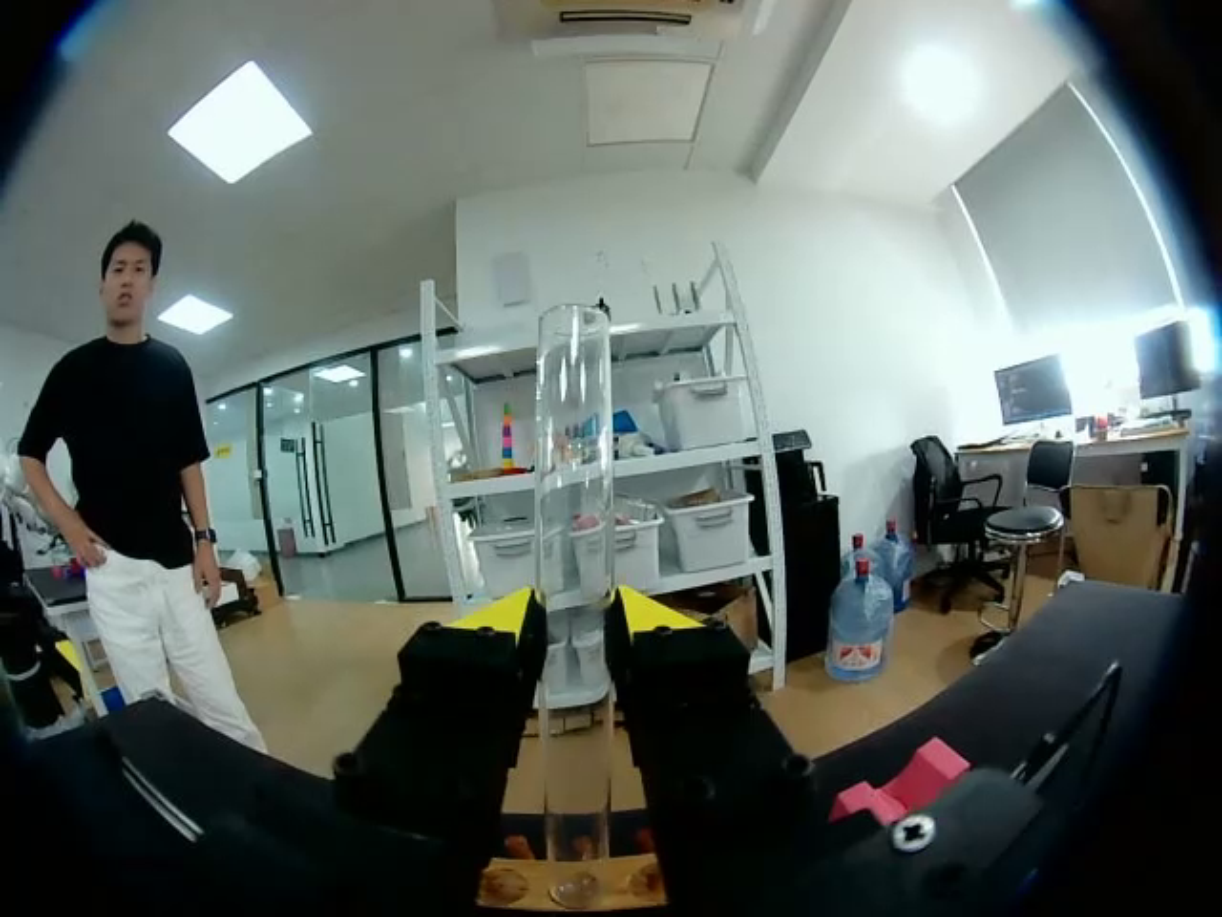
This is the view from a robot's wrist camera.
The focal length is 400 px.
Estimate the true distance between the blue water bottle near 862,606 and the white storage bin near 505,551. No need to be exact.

The distance is about 51 inches.

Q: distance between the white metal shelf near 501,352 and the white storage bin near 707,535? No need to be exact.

Approximately 38 inches.

